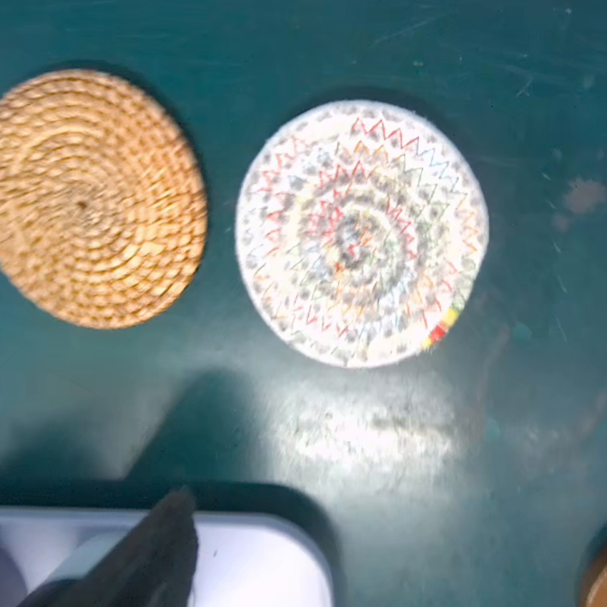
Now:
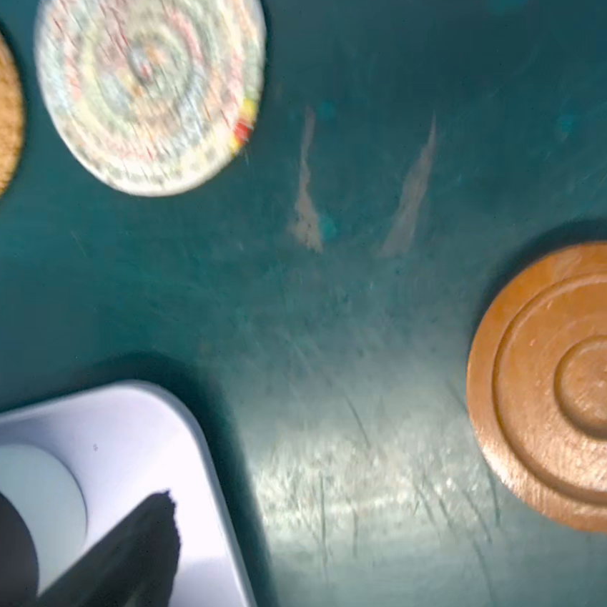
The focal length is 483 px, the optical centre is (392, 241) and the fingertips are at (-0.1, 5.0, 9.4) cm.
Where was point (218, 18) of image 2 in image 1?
[443, 224]
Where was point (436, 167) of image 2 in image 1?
out of view
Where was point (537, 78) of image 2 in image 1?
out of view
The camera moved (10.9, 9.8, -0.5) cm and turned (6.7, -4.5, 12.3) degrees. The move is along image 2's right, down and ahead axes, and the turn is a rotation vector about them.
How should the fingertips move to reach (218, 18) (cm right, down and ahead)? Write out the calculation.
In image 1: (443, 224)
Lens distortion: small
With the camera's turn undone = (443, 224) rotated by (-6.7, 4.5, -12.3) degrees = (483, 266)
Disparity in x = 483 - 218 = 265 px
Pixels from centre = 483 - 392 = 91 px
Depth = (focal length * move right - pixels from centre * move ahead) / disparity = (483 * 10.9 - 91 * (-0.5)) / 265 = (5264.7 - (-45.5)) / 265 = 5310.2 / 265 = 20.0 cm
Right of the camera ~ -7.2 cm
Down from the camera ~ -8.6 cm
From the fingertips = (right, down, depth) - fingertips = (-7.2, -8.6, 20.0) - (-0.1, 5.0, 9.4) = (-7.1, -13.6, 10.6) cm
Between the fingers? no
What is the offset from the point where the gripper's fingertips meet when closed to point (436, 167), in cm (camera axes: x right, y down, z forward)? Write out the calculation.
In image 1: out of view, so can't triangulate
Depth by eye ~ 19.9 cm
Right of the camera = (x - centre x) * depth / focal length = (436 - 392) * 19.9 / 483 = 1.8 cm
Down from the camera = (y - centre y) * depth / focal length = (167 - 241) * 19.9 / 483 = -3.0 cm
From the fingertips = (right, down, depth) - fingertips = (1.8, -3.0, 19.9) - (-0.1, 5.0, 9.4) = (1.9, -8.0, 10.5) cm
Between the fingers? no
